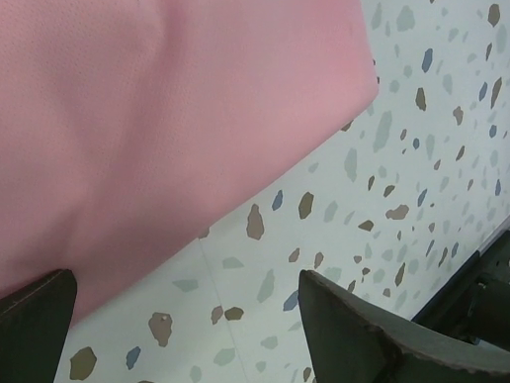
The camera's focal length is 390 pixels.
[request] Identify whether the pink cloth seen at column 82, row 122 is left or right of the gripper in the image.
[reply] left
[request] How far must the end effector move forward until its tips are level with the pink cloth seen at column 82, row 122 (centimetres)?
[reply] 3.4 cm
